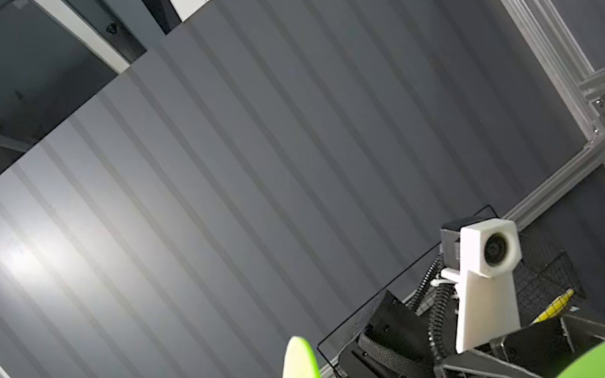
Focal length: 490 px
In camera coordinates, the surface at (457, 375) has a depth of 27.7 centimetres.
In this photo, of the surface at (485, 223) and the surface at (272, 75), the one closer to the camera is the surface at (485, 223).
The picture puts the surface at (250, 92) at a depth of 82.9 centimetres.
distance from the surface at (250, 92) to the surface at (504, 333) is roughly 60.5 centimetres
